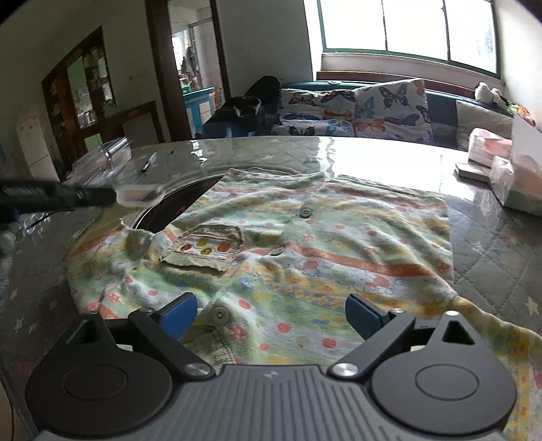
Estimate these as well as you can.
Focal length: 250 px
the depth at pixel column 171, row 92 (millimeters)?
2286 millimeters
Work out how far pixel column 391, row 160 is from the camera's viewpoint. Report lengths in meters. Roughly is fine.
0.40 meters
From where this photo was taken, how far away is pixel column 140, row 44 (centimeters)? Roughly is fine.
189 centimeters
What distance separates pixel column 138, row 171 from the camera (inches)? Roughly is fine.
20 inches
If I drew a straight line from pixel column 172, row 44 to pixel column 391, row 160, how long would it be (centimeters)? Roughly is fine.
285 centimeters
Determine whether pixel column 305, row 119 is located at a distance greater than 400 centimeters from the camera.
Nope
